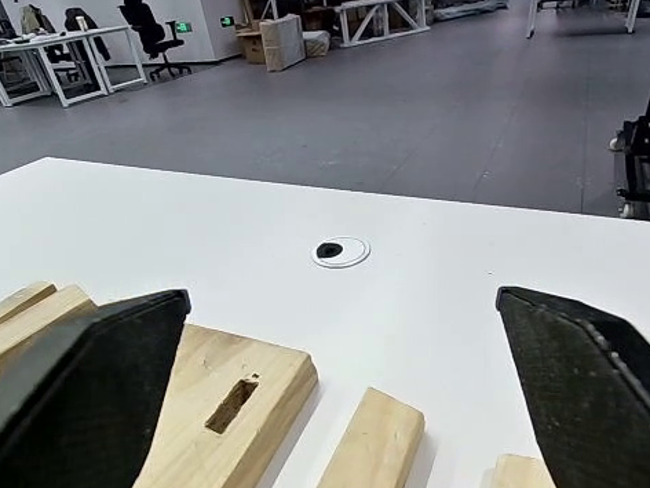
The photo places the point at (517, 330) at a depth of 3 in.
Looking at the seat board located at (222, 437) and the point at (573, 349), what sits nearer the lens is the point at (573, 349).
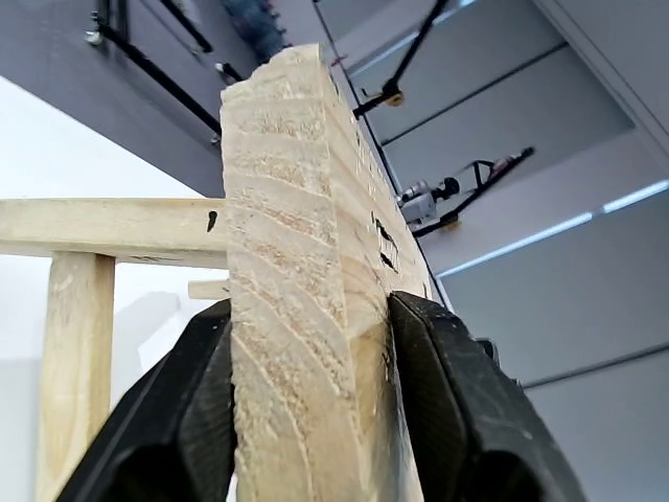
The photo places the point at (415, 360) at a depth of 3 in.
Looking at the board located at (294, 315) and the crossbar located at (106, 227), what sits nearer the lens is the board.
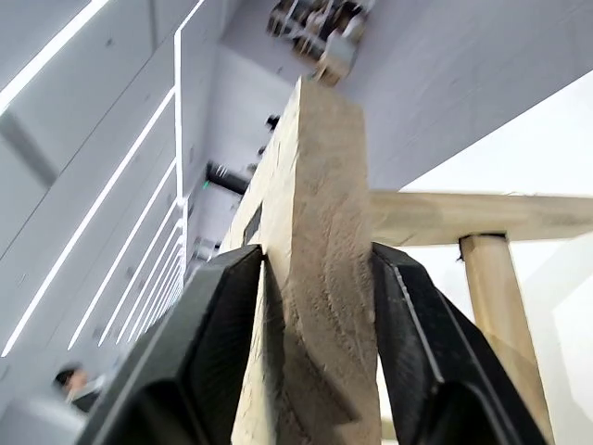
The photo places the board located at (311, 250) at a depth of 3 in.
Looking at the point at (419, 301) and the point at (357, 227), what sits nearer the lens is the point at (419, 301).
